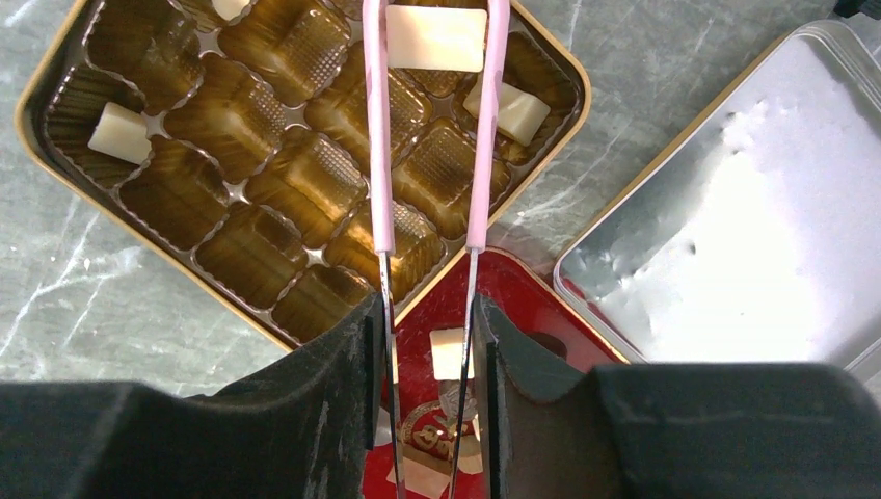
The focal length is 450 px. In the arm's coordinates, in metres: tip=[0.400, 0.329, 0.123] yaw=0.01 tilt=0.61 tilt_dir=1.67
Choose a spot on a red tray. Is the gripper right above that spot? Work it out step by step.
Red tray: pixel (539, 314)
Where the gripper would land: (443, 258)
Gap right in the image: about 0.051 m
Gap up in the image: about -0.051 m
Image right, in the arm's axes = (cos(yaw), sin(yaw)) = (cos(0.01), sin(0.01)) = (1.000, 0.010)
Image up, in the arm's axes = (-sin(yaw), cos(yaw)) = (-0.010, 1.000)
Move = gap right * image right + gap up * image up = 0.051 * (1.000, 0.010) + (-0.051) * (-0.010, 1.000) = (0.052, -0.050) m
Goal = tip + move = (0.400, 0.329) + (0.052, -0.050) = (0.452, 0.279) m
Distance to move = sqrt(0.052^2 + (-0.050)^2) = 0.072 m
Lined up (within 0.02 m)? 0.072 >= 0.02, so no
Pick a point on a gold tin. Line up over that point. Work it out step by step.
Gold tin: pixel (243, 203)
Where the gripper would land: (443, 258)
Gap right in the image: about -0.091 m
Gap up in the image: about 0.024 m
Image right, in the arm's axes = (cos(yaw), sin(yaw)) = (cos(0.01), sin(0.01)) = (1.000, 0.010)
Image up, in the arm's axes = (-sin(yaw), cos(yaw)) = (-0.010, 1.000)
Move = gap right * image right + gap up * image up = -0.091 * (1.000, 0.010) + 0.024 * (-0.010, 1.000) = (-0.091, 0.023) m
Goal = tip + move = (0.400, 0.329) + (-0.091, 0.023) = (0.309, 0.352) m
Distance to move = sqrt((-0.091)^2 + 0.023^2) = 0.094 m
Lined up before moving (within 0.02 m)? 0.094 >= 0.02, so no
